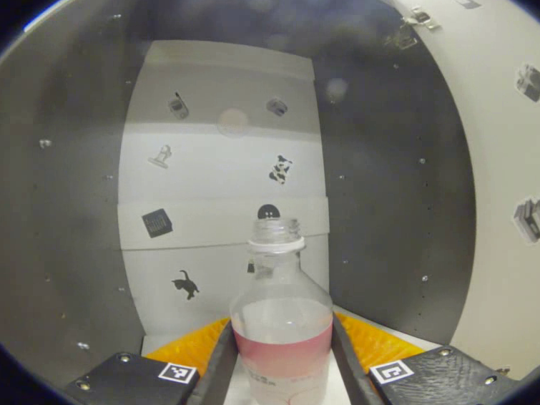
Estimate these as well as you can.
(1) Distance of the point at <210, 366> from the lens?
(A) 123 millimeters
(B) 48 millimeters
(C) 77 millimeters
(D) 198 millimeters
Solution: C
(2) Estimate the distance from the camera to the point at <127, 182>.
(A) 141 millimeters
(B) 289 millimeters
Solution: B
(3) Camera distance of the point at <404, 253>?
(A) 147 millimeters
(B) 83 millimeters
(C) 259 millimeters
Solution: C
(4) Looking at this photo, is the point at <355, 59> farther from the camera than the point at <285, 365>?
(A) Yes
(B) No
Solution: A
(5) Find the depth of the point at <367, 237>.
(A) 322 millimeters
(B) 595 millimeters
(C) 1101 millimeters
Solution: A
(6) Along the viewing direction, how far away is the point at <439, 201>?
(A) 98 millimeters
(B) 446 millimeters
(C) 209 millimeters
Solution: C
